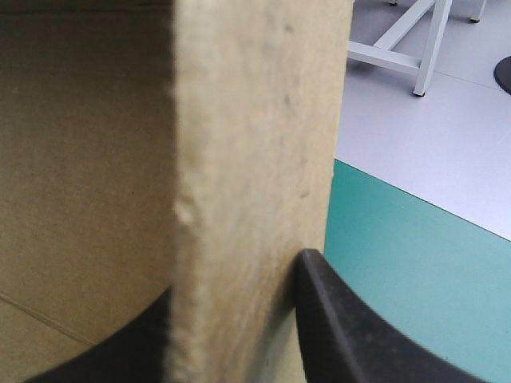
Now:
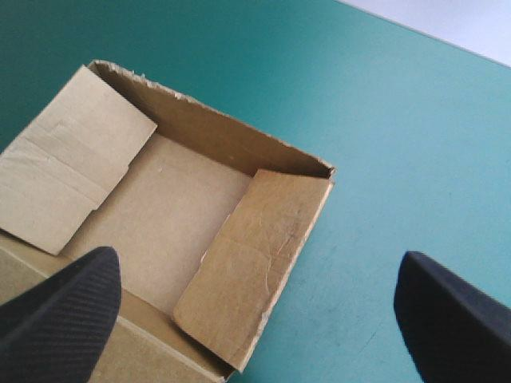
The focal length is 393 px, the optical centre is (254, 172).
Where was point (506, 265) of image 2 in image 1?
out of view
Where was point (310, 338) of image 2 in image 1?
out of view
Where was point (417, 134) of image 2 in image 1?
[420, 295]
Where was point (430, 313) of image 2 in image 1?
on the gripper
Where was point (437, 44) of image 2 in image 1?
[444, 218]
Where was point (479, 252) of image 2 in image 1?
out of view
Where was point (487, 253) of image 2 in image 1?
out of view
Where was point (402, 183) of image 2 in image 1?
hidden
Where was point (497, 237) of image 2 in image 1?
out of view
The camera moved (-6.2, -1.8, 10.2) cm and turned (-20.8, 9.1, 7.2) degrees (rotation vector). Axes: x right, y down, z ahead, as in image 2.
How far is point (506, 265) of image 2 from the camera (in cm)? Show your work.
In image 1: out of view, so can't triangulate
Estimated depth ≈ 43.0 cm
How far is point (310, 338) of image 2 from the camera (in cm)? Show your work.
In image 1: out of view, so can't triangulate
Estimated depth ≈ 40.6 cm
